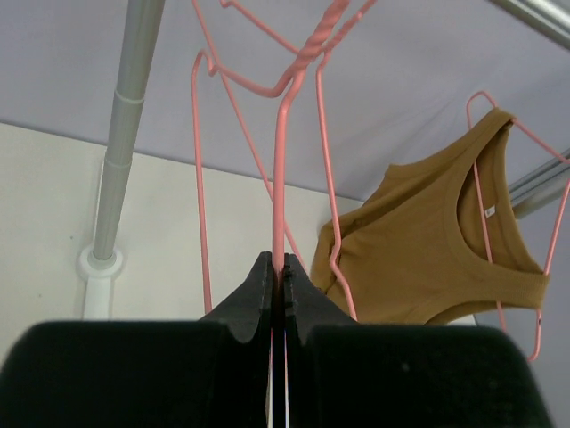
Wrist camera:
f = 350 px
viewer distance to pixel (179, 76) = 51 centimetres.
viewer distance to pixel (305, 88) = 55 centimetres.
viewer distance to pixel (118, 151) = 30 centimetres.
